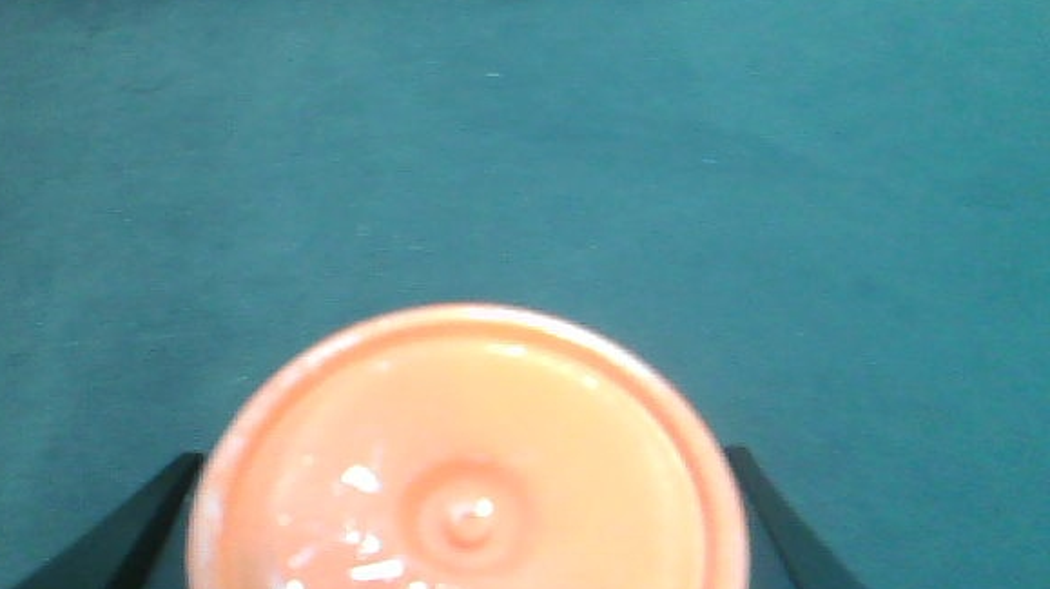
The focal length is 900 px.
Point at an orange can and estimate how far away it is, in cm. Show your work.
Pixel: (466, 521)
Edges: (193, 516), (742, 516)
Size in pixels = 742 - 193 = 549 px
Real size ≈ 5.4 cm
Distance from the camera = focal length · real size / size in pixels = 900 · 5.4 / 549 = 8.9 cm
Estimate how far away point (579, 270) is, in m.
0.536
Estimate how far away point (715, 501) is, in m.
0.091
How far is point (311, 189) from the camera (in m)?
0.591
